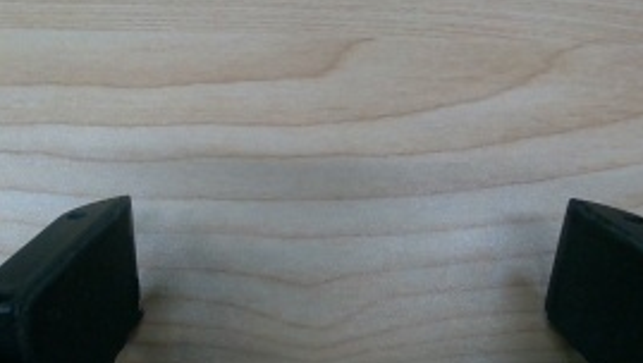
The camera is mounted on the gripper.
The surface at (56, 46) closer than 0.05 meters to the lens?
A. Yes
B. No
B
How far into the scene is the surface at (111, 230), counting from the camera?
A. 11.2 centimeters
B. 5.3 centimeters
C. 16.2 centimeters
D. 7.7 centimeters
D
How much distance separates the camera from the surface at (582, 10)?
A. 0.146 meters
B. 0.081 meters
A
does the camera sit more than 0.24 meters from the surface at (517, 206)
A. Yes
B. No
B
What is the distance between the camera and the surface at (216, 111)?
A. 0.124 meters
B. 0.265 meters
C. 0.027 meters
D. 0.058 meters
A
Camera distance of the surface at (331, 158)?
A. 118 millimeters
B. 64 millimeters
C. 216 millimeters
A
